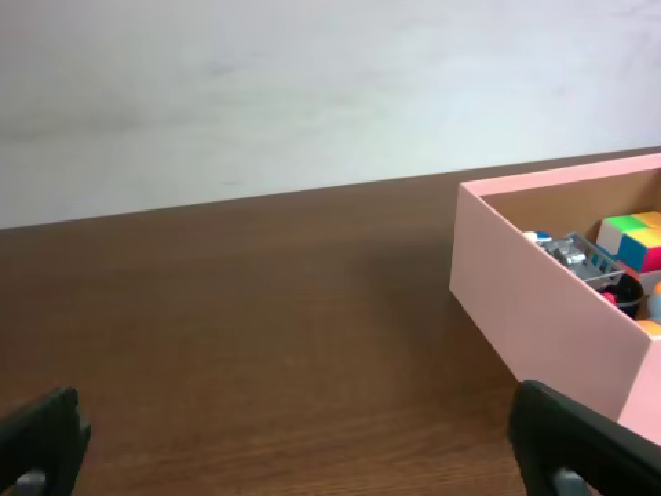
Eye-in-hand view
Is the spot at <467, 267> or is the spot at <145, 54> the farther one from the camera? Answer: As for the spot at <467, 267> and the spot at <145, 54>, the farther away is the spot at <145, 54>.
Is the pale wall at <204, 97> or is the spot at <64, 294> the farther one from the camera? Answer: Seen from the camera, of the pale wall at <204, 97> and the spot at <64, 294> the further one is the pale wall at <204, 97>.
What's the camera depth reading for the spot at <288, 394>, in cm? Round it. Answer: The range from the camera to the spot at <288, 394> is 32 cm.
